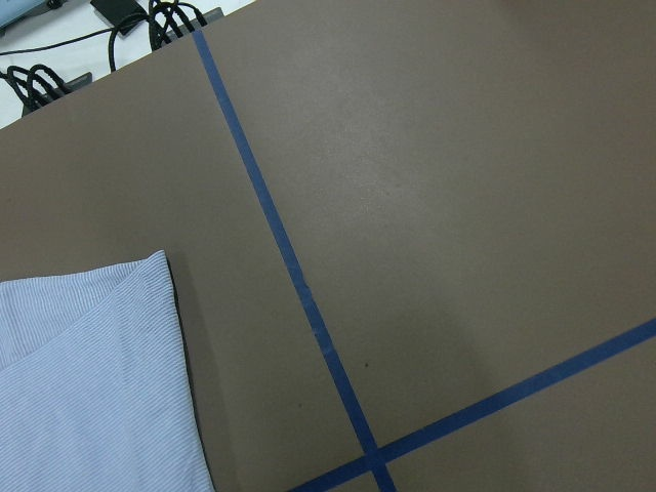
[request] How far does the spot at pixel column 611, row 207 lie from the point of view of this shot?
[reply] 338 millimetres
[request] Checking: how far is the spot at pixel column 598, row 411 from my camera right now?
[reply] 301 millimetres
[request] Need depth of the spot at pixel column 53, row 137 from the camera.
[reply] 439 millimetres
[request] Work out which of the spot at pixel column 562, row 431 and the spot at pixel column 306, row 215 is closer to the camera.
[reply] the spot at pixel column 562, row 431
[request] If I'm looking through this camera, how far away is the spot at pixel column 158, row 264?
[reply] 373 millimetres
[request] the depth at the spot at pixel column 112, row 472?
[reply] 335 millimetres
